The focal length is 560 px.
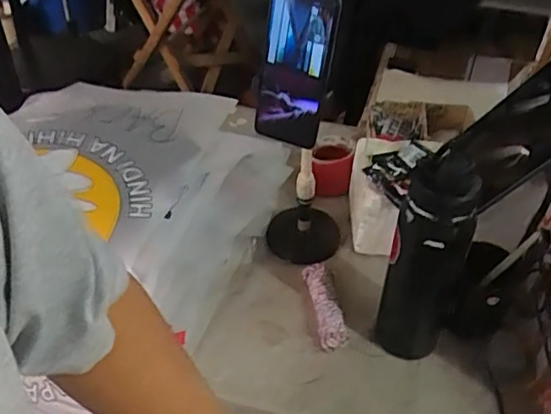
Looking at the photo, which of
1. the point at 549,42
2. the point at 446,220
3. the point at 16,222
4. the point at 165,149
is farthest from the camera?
the point at 549,42

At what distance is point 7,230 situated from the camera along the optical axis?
0.282 m

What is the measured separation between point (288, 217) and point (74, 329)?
0.531 m

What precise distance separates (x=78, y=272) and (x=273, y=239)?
0.520m

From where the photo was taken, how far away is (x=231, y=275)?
0.795 m

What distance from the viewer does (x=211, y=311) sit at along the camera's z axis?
73.3cm

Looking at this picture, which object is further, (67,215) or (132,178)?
(132,178)

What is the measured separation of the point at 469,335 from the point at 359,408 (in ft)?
0.602

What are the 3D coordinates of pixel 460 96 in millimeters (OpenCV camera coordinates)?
(430, -256, 1306)

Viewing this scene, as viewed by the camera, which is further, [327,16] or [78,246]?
[327,16]

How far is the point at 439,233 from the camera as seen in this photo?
0.559 meters

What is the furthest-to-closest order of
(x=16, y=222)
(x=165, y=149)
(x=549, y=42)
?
1. (x=549, y=42)
2. (x=165, y=149)
3. (x=16, y=222)

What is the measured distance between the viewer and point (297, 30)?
620mm

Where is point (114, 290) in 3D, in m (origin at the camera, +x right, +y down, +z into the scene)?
(-0.107, 0.055, 0.377)

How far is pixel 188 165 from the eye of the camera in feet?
2.491

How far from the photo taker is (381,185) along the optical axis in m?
0.768

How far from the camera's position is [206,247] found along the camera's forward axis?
0.789 metres

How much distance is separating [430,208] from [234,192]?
0.392 metres

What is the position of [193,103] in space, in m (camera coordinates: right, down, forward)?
(-0.121, -0.152, 0.833)

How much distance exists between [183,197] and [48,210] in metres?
0.421

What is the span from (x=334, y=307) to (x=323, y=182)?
0.900ft

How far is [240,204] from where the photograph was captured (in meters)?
0.883
